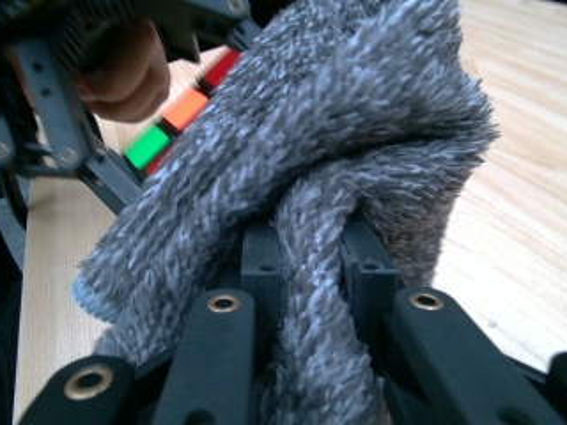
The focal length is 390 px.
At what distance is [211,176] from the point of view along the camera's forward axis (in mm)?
82

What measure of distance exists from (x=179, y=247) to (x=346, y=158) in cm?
4.1

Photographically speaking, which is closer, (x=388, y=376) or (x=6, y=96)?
(x=388, y=376)

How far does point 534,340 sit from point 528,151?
15.2cm

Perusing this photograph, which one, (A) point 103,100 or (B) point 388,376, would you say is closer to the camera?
(B) point 388,376

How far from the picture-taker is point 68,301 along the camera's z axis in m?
0.23

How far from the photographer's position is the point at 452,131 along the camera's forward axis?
0.293 feet

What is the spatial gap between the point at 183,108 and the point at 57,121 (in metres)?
0.04

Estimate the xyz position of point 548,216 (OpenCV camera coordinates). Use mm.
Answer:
(159, 3, 237)

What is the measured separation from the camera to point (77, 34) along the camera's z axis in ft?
0.45

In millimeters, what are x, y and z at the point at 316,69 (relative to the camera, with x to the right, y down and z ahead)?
(7, -30, 81)

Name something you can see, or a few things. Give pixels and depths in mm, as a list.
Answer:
- grey fuzzy cloth (337, 151): 85 mm

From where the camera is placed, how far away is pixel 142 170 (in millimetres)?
127

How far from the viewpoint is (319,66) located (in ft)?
0.27

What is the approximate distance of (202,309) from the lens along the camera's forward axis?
6.5 centimetres

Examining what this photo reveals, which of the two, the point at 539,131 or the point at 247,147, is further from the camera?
the point at 539,131

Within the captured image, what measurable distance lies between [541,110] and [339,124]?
0.31m

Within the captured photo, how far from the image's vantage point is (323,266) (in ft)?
0.25
